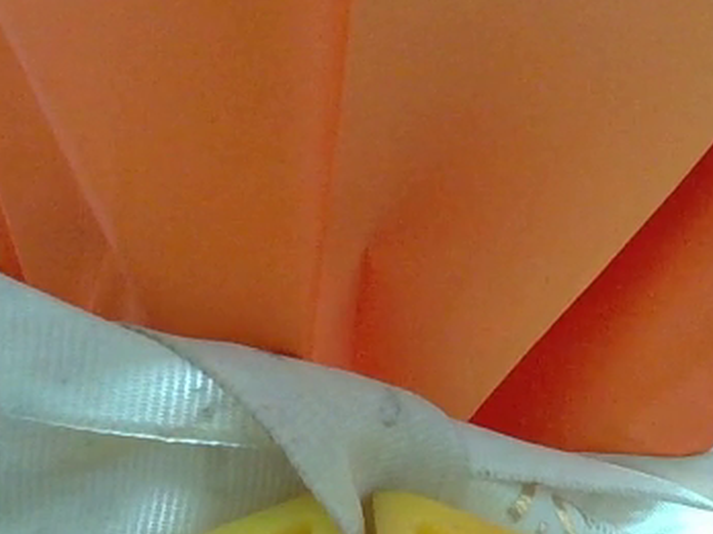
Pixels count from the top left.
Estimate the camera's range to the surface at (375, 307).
9.6 cm

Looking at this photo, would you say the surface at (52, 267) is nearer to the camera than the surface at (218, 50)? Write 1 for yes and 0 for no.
0

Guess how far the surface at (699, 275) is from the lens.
9.8 cm

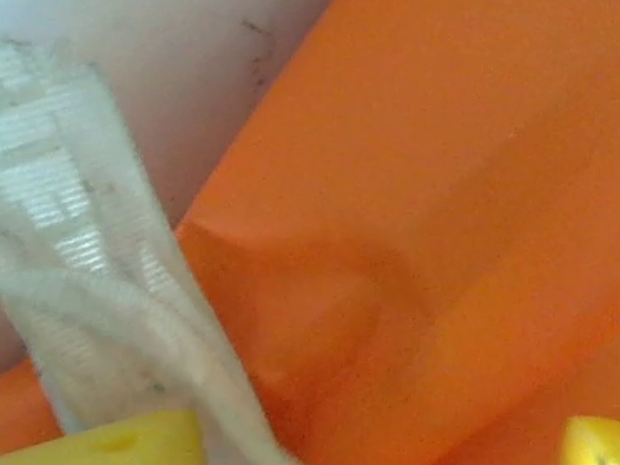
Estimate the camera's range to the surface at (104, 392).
9.2 cm

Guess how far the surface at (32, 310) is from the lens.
8.8 cm

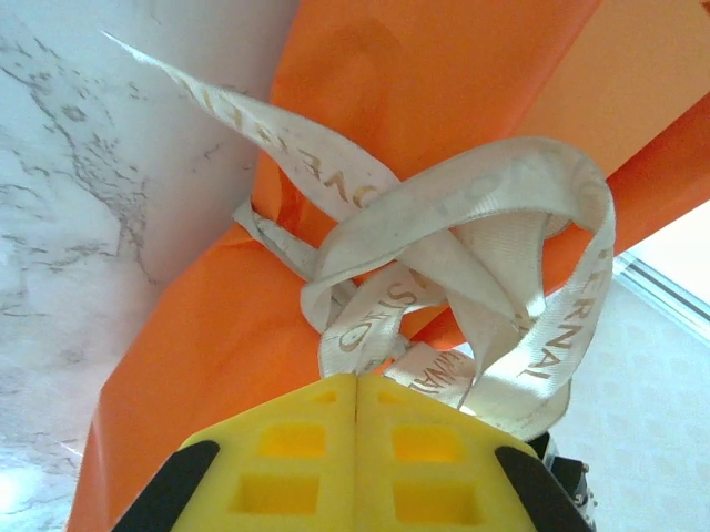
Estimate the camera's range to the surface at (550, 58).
11.0 cm

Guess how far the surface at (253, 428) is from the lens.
6.9 cm

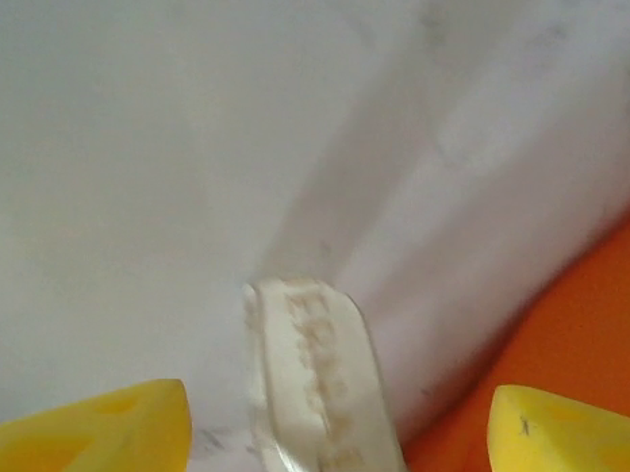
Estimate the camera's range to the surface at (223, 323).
13.4 cm

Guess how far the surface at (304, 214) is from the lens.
12.5 cm

